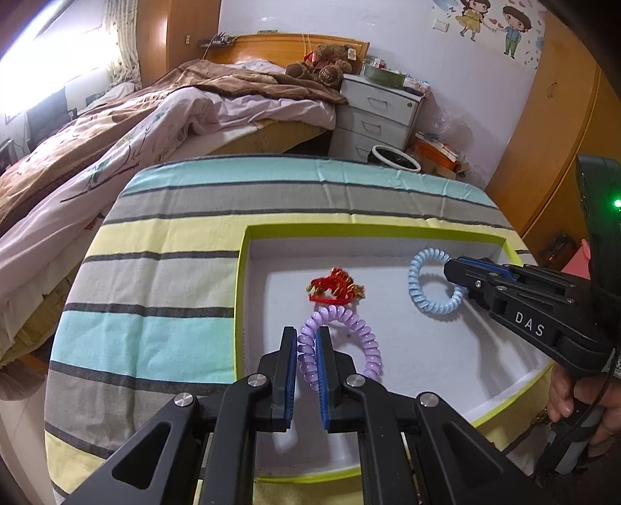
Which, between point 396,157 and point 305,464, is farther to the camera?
point 396,157

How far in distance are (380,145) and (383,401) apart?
4.132 feet

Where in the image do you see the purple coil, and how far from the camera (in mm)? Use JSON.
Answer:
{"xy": [360, 330], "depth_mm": 143}

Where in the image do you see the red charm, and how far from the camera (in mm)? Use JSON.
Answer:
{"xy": [335, 289], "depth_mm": 158}

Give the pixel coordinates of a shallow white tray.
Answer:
(246, 274)

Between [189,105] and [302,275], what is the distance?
0.585 meters

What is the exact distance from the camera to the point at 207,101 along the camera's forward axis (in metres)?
0.499

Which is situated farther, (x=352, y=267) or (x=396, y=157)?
(x=396, y=157)

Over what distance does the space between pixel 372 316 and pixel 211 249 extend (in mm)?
133

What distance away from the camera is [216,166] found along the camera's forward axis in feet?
0.836

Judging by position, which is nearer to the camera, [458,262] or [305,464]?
[305,464]

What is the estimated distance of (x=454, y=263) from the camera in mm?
162

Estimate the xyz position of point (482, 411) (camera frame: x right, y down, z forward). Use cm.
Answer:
(12.6, 10.1, 11.6)

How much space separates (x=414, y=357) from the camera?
0.143 metres

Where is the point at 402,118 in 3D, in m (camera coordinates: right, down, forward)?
(0.450, -0.729, 0.900)

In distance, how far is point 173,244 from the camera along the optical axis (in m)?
0.177

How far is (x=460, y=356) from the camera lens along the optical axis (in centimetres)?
14.6

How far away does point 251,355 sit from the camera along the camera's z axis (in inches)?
5.15

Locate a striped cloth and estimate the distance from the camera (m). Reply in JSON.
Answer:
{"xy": [163, 248], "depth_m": 0.173}

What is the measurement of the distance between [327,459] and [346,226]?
0.504ft

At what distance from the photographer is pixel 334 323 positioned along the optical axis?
152mm
